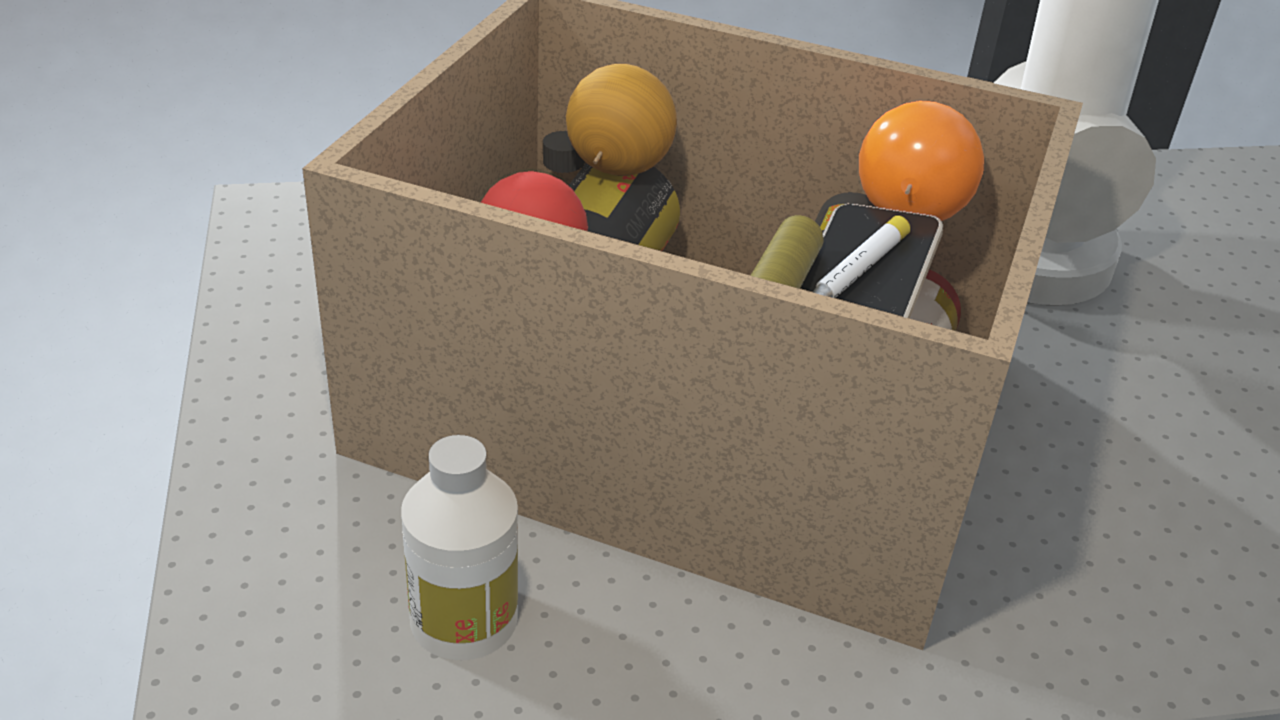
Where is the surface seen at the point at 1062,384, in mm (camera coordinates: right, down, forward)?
(316, 18, 980)

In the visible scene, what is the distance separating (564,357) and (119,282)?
1.715 meters

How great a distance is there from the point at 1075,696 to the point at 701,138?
464 millimetres

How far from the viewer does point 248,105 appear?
273.7 cm

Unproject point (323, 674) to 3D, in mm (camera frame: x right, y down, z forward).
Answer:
(-178, 177, 737)

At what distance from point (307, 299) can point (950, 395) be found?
0.543m

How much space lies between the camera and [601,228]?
0.881 meters

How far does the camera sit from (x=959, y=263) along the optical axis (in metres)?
0.947

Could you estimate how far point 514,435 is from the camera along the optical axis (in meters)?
0.800

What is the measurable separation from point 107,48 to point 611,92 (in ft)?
7.858

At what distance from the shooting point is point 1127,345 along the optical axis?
102.3cm

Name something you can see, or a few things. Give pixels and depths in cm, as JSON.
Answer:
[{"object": "bottle", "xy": [461, 553], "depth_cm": 69.4}]

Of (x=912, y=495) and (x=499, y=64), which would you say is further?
(x=499, y=64)

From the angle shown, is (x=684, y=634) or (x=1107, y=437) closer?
(x=684, y=634)

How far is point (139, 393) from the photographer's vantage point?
6.612 feet

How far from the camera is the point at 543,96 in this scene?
3.274 feet

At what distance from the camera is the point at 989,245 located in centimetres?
92.9

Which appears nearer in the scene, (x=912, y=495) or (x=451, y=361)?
(x=912, y=495)
